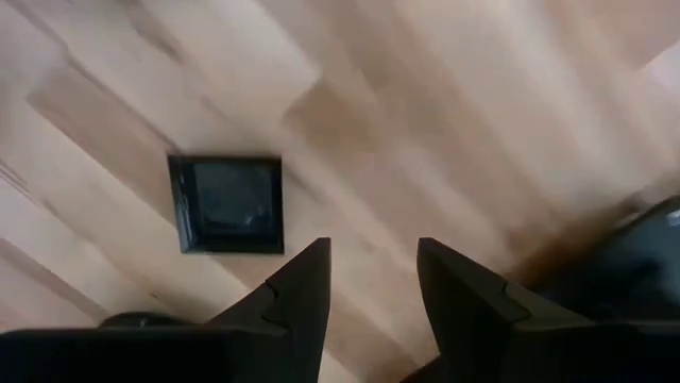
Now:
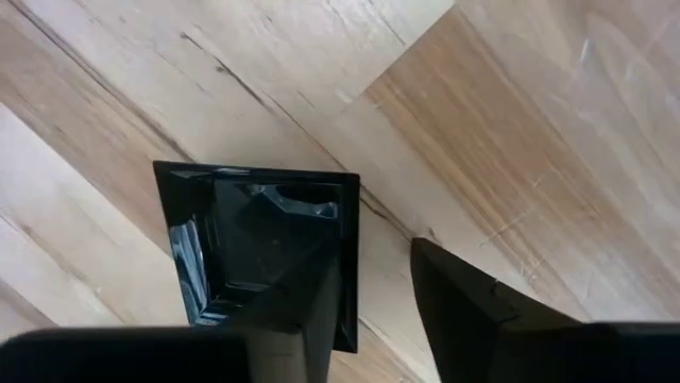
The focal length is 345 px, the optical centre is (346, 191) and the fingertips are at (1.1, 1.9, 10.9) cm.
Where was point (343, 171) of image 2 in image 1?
[272, 155]
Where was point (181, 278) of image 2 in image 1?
[178, 229]
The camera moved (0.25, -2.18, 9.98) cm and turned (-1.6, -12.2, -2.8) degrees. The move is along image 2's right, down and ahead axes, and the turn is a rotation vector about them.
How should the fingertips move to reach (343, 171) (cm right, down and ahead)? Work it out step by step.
Same point in image 1: (272, 155)
Lens distortion: small
With the camera's turn undone = (272, 155) rotated by (1.6, 12.2, 2.8) degrees = (348, 144)
Parallax in y = 144 − 171 = -27 px
Pixels from centre = 144 − 191 = -47 px
Depth = (focal length × move down − pixels from centre × move ahead) / parallax = (345 × (-2.18) − (-47) × 9.98) / (-27) = (-752.1 − (-469.06)) / (-27) = -283.04 / (-27) = 10.5 cm
Right of the camera = (x − centre x) × depth / focal length = (343 − 346) × 10.5 / 345 = -0.1 cm
Down from the camera = (y − centre y) × depth / focal length = (171 − 191) × 10.5 / 345 = -0.6 cm
From the fingertips = (right, down, depth) − fingertips = (-0.1, -0.6, 10.5) − (1.1, 1.9, 10.9) = (-1.2, -2.5, -0.4) cm
Between the fingers? no
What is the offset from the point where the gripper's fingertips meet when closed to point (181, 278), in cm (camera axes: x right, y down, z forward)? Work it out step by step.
Same point in image 1: (178, 229)
Lens distortion: small
With the camera's turn undone = (178, 229) rotated by (1.6, 12.2, 2.8) degrees = (260, 211)
Parallax in x = 260 − 181 = 79 px
Pixels from centre = 260 − 346 = -86 px
Depth = (focal length × move right − pixels from centre × move ahead) / parallax = (345 × 0.25 − (-86) × 9.98) / 79 = (86.25 − (-858.28)) / 79 = 944.53 / 79 = 12.0 cm
Right of the camera = (x − centre x) × depth / focal length = (181 − 346) × 12.0 / 345 = -5.7 cm
Down from the camera = (y − centre y) × depth / focal length = (278 − 191) × 12.0 / 345 = 3.0 cm
From the fingertips = (right, down, depth) − fingertips = (-5.7, 3.0, 12.0) − (1.1, 1.9, 10.9) = (-6.8, 1.1, 1.1) cm
Between the fingers? no
